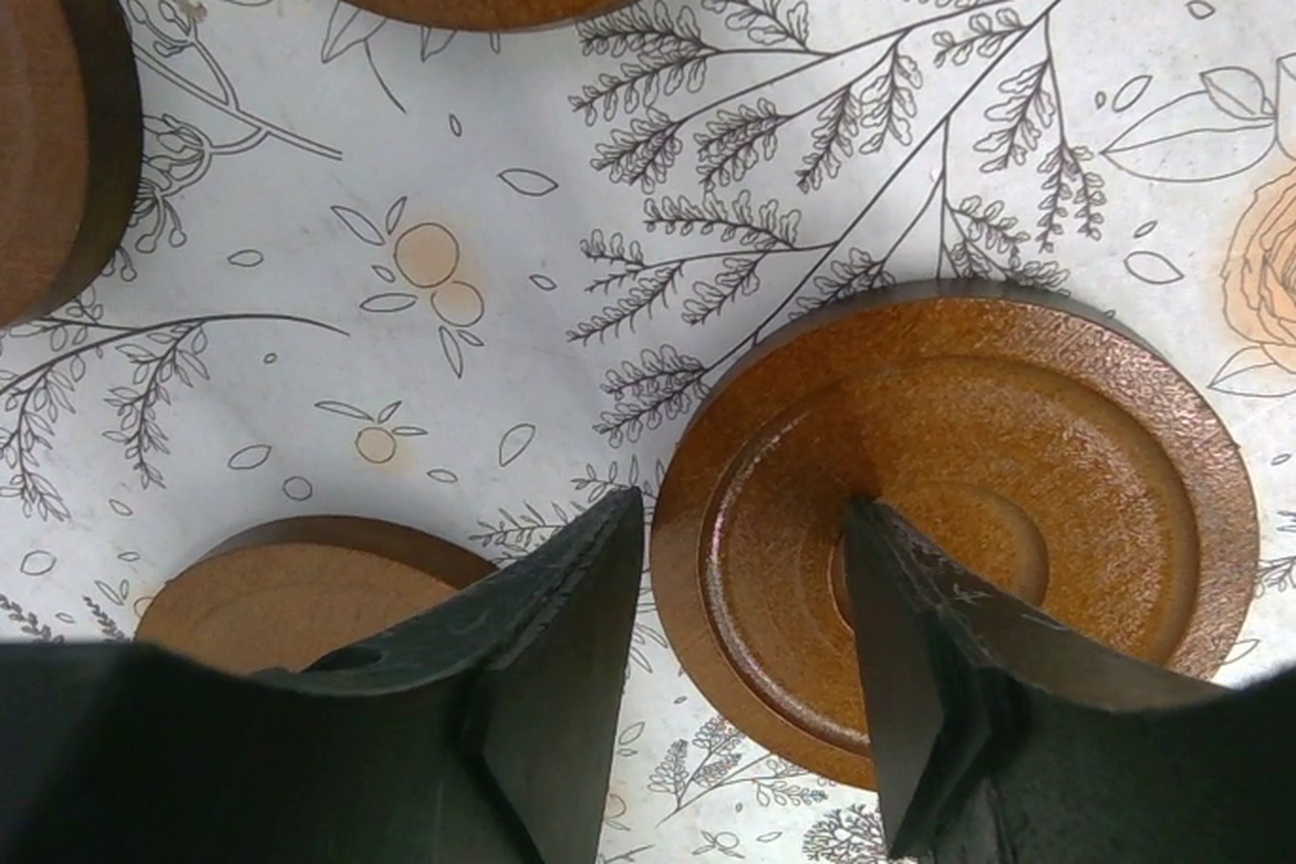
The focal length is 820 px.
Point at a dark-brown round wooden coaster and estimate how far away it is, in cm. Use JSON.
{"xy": [965, 401], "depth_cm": 13.7}
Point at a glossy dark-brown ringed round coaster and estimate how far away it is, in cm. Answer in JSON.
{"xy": [46, 146], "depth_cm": 13.5}
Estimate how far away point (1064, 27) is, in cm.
12.3
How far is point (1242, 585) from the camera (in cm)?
14.5
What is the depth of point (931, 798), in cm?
7.8
